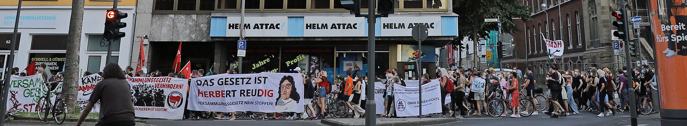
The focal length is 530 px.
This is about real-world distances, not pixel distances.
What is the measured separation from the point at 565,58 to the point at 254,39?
106ft

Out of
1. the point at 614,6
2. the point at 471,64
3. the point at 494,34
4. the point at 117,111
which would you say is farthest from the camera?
the point at 494,34

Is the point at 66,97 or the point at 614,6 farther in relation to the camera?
the point at 614,6

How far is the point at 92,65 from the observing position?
954 inches

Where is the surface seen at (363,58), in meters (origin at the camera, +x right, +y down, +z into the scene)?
(0.94, -0.18, 23.11)

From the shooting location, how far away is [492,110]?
1483 cm

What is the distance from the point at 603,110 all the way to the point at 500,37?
26.6m

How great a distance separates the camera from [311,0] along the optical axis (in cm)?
2298

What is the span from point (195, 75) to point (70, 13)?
11.6 m

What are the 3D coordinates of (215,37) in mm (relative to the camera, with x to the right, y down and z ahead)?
(-5344, -1063, 23111)

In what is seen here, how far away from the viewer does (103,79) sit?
5.30 metres

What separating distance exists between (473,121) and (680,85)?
6605 mm

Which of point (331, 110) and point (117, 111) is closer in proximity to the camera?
point (117, 111)

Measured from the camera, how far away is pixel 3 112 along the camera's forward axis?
1191 centimetres

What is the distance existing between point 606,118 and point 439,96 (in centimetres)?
454

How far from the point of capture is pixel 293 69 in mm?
23529

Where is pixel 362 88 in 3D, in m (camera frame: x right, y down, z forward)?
(0.56, 0.72, 14.96)

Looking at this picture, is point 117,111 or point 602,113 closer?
point 117,111

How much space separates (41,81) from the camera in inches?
635

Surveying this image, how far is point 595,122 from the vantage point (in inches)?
470

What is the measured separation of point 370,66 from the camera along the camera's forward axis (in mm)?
5902

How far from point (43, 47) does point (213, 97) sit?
13213 mm

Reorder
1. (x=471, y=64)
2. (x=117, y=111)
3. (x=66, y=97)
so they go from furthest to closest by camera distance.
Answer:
(x=471, y=64) → (x=66, y=97) → (x=117, y=111)
